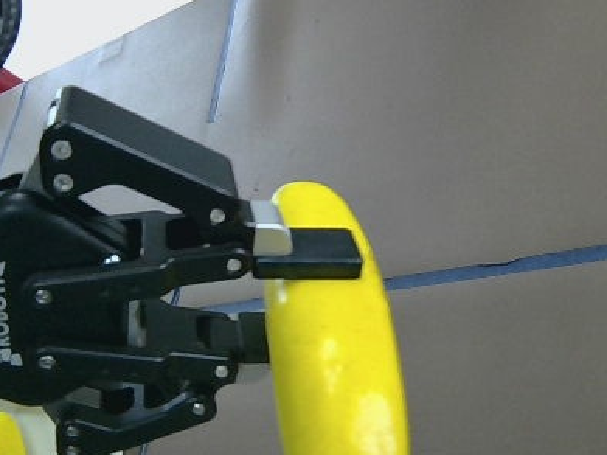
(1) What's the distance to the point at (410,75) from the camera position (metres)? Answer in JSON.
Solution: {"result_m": 0.58}
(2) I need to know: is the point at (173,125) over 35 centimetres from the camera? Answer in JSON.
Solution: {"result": true}
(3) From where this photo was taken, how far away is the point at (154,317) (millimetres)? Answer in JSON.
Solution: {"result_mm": 245}
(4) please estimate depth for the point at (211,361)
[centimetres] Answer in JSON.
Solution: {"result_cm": 24}
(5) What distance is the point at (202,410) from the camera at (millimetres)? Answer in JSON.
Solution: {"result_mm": 242}
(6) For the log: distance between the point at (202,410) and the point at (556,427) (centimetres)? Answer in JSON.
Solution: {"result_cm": 24}
